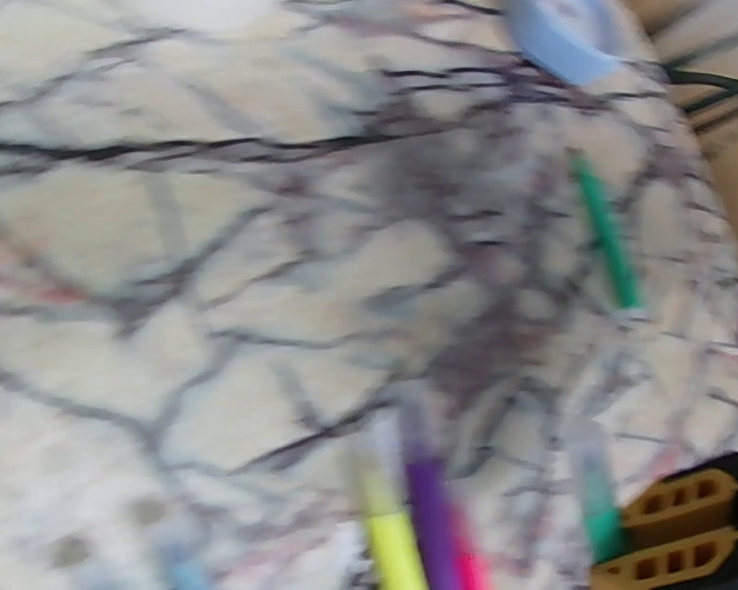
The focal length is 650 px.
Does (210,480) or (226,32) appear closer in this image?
(210,480)

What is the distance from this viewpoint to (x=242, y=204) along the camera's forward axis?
0.263 metres

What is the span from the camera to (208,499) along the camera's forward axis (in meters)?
0.220

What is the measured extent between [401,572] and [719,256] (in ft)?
1.581

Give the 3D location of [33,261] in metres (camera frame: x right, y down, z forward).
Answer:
(-0.119, -0.013, 0.204)

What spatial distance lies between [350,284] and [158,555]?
0.465 ft

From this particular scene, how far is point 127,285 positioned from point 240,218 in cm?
5.8

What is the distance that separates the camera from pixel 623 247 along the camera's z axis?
1.447ft

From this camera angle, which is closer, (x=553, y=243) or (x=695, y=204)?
(x=553, y=243)

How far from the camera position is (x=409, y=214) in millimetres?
319

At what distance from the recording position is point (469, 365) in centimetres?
31.4

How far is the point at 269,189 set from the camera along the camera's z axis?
27.3cm

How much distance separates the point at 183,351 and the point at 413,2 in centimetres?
26.8

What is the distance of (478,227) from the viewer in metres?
0.346

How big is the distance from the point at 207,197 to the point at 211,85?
2.21 inches

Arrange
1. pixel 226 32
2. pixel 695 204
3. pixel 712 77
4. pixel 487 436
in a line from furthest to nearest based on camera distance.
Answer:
pixel 712 77, pixel 695 204, pixel 487 436, pixel 226 32

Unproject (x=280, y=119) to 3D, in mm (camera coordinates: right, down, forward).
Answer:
(-41, -80, 287)

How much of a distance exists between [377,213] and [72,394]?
0.165 metres

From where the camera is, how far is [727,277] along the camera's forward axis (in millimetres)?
563

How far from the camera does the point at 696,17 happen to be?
0.607 m

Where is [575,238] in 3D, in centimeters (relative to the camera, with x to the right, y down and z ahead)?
(13.4, -3.8, 40.4)

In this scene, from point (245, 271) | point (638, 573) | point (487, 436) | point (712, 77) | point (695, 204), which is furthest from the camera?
point (712, 77)

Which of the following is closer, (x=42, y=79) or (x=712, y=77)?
(x=42, y=79)
